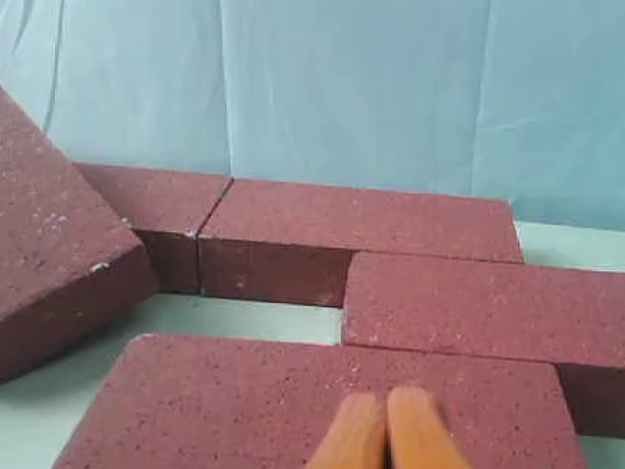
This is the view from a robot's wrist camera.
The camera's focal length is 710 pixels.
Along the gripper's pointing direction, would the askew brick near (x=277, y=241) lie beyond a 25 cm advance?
yes

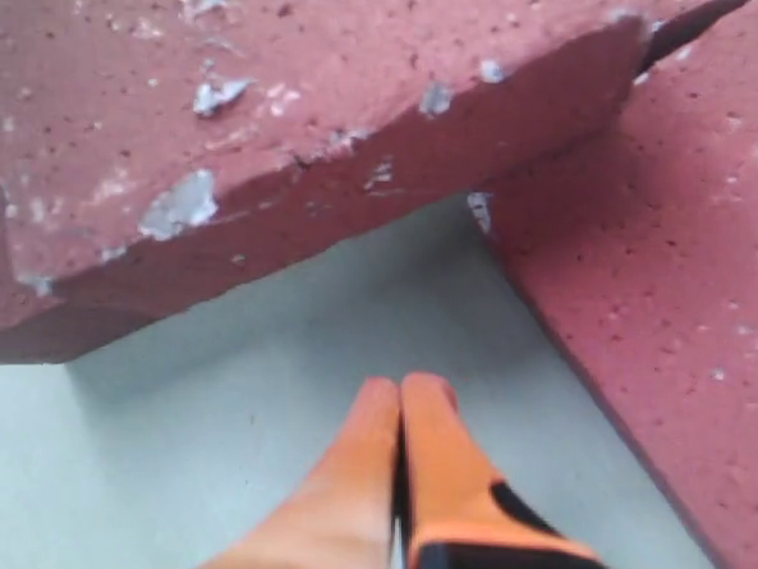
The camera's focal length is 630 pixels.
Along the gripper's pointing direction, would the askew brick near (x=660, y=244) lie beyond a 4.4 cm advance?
no

